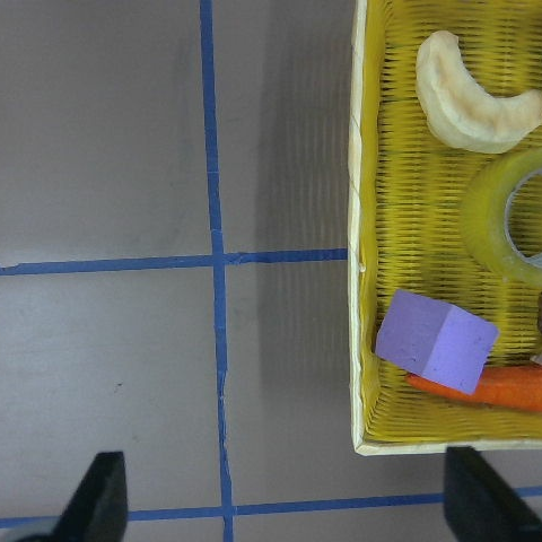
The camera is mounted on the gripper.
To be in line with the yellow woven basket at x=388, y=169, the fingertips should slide 110 millimetres to the right.
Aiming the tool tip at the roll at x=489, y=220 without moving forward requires 179 millimetres to the right and 72 millimetres up.
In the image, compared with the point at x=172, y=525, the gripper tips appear higher.
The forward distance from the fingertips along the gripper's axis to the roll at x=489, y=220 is 260 millimetres.
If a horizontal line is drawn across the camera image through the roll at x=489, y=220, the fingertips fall below it.
